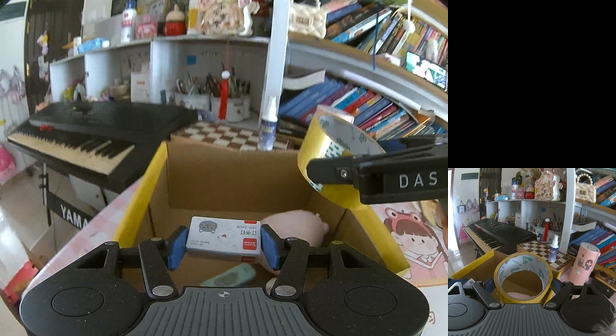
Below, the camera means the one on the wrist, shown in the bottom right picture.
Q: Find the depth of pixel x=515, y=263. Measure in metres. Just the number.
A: 0.149
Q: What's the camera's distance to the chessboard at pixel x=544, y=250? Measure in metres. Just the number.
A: 0.498
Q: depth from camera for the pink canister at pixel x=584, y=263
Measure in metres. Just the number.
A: 0.307
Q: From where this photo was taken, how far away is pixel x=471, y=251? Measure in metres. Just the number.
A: 1.927
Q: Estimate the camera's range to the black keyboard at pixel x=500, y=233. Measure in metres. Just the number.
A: 0.680
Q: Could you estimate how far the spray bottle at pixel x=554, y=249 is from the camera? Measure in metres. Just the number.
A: 0.380
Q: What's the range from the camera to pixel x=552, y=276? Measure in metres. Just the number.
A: 0.120
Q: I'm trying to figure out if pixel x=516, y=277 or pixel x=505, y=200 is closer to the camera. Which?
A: pixel x=516, y=277
